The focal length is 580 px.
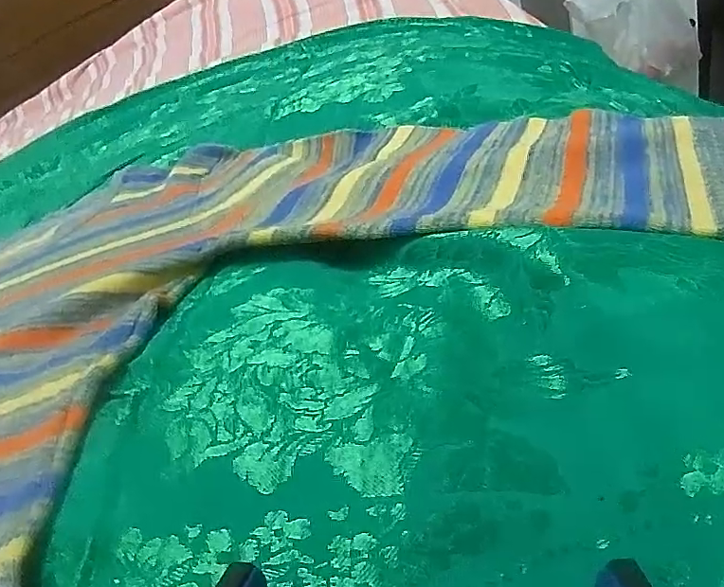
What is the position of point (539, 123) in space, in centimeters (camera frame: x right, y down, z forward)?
(9.3, -9.6, 30.1)

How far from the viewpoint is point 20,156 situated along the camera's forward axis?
3.177 feet

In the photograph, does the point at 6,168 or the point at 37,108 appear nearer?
the point at 6,168

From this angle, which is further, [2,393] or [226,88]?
[226,88]

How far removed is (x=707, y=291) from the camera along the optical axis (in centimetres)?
16.6

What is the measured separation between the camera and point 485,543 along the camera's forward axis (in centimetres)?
11.5

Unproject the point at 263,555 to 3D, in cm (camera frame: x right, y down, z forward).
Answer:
(-2.4, 6.0, 12.6)

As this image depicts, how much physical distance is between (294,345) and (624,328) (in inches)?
4.15

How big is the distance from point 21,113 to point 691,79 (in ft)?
6.816

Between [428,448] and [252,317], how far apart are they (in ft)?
0.319

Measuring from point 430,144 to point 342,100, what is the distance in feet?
0.589

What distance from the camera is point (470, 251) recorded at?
216mm

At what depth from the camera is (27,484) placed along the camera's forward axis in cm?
15.8

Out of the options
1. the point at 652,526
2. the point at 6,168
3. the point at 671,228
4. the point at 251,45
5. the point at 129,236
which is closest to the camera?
the point at 652,526

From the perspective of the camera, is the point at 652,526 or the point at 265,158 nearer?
the point at 652,526

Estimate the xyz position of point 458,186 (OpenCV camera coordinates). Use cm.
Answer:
(4.3, -5.0, 26.3)

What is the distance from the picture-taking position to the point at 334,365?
0.587 feet

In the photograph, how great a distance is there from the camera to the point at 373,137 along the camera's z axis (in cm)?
35.2

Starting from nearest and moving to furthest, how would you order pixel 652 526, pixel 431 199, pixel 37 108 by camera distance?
1. pixel 652 526
2. pixel 431 199
3. pixel 37 108

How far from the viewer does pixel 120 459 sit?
0.544ft

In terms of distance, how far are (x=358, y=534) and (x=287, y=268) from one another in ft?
0.450

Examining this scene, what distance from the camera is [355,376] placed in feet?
0.566

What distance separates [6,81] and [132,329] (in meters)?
2.063
